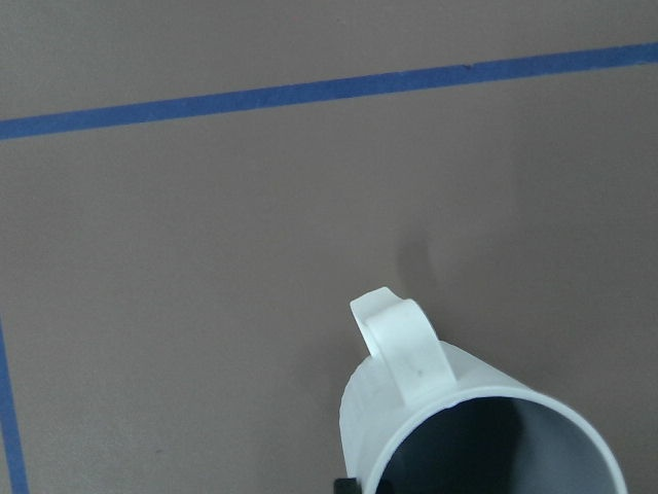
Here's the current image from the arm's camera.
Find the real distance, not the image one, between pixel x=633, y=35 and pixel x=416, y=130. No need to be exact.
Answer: About 12 cm.
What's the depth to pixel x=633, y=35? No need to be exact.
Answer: About 23 cm.
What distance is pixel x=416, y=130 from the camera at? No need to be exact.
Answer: About 24 cm.
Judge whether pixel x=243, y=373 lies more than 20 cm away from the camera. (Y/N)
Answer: Y.
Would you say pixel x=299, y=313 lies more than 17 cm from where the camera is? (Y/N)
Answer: Y.
